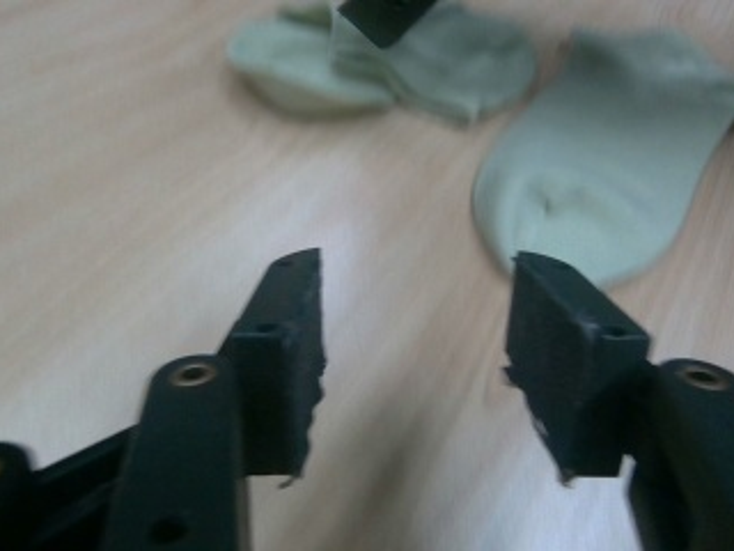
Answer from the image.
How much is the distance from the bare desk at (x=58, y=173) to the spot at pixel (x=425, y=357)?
roughly 14.5 cm

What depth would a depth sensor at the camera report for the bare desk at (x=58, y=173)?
roughly 17.9 cm

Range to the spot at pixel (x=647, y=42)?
roughly 25.8 cm

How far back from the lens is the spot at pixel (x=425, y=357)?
roughly 14.8 cm

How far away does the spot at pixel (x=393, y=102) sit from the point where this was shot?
roughly 21.9 cm

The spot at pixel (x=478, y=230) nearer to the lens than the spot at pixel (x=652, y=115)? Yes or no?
yes

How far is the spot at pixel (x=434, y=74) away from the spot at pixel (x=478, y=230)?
roughly 9.5 cm

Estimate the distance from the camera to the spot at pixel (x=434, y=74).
roughly 23.3 cm

